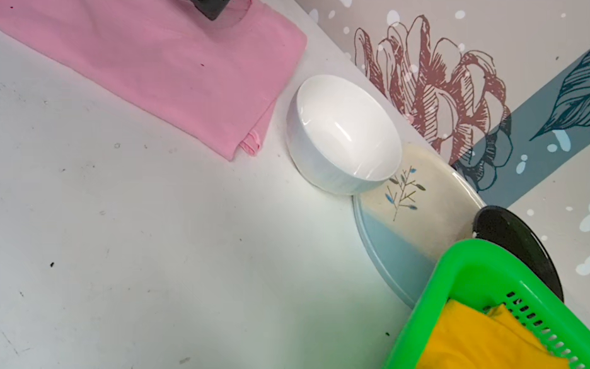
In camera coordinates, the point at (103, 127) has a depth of 33.9 centimeters.
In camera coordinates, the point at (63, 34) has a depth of 35.3 centimeters.
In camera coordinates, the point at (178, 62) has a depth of 40.3 centimeters.
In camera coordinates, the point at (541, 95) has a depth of 53.3 centimeters.
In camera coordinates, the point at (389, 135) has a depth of 43.8 centimeters.
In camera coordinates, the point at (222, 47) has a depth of 44.3 centimeters.
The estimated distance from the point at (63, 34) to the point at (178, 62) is 10.2 centimeters.
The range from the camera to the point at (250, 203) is 38.1 centimeters.
